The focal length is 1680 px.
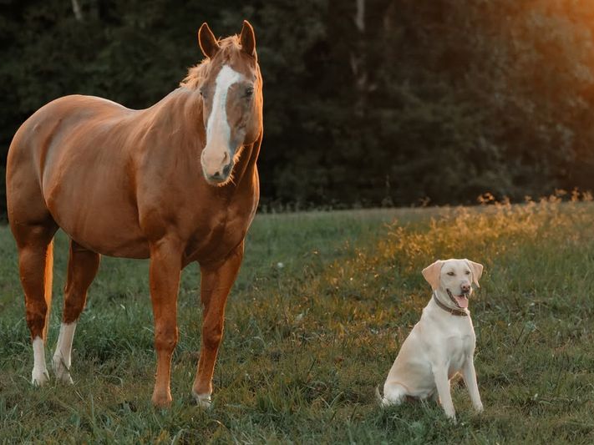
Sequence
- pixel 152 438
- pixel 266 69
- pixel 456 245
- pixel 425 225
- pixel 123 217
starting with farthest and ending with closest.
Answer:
1. pixel 266 69
2. pixel 425 225
3. pixel 456 245
4. pixel 123 217
5. pixel 152 438

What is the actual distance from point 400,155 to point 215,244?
135 ft

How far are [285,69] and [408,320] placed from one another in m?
35.5

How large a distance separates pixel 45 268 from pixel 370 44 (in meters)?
40.5

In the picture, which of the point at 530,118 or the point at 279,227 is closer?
the point at 279,227

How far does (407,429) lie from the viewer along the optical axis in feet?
30.9

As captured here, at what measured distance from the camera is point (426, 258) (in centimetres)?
1827

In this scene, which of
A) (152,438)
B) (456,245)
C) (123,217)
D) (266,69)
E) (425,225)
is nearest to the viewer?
(152,438)

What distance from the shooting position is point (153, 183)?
10.1m

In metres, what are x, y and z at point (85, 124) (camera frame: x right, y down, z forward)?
(-1.56, -0.72, 12.40)

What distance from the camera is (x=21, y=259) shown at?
41.3ft

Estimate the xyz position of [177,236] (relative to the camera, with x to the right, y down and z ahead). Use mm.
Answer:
(-710, 84, 9960)

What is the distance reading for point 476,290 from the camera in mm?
16159

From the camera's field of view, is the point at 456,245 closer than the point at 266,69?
Yes

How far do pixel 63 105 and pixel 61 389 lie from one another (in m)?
2.74

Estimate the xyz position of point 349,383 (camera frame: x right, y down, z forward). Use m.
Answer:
(0.36, 1.09, 11.38)

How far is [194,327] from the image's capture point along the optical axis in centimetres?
1425

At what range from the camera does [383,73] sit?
5225cm

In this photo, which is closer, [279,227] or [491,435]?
[491,435]

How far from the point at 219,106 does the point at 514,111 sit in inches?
1762

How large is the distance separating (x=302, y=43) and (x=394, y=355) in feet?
117

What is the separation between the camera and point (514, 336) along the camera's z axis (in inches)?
536

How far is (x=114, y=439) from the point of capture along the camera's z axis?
29.4 ft
